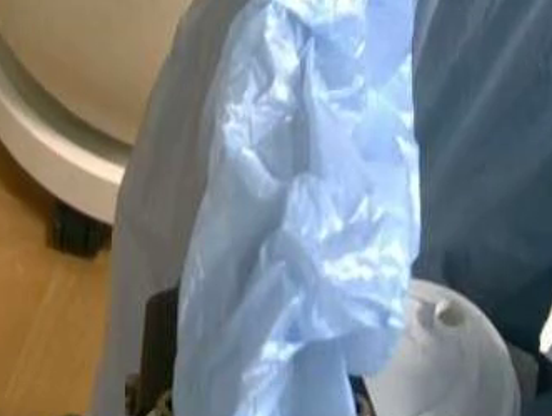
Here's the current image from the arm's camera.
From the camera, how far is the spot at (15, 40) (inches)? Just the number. 16.1
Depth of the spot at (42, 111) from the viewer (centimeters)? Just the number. 46.2
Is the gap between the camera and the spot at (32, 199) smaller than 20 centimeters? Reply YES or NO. NO
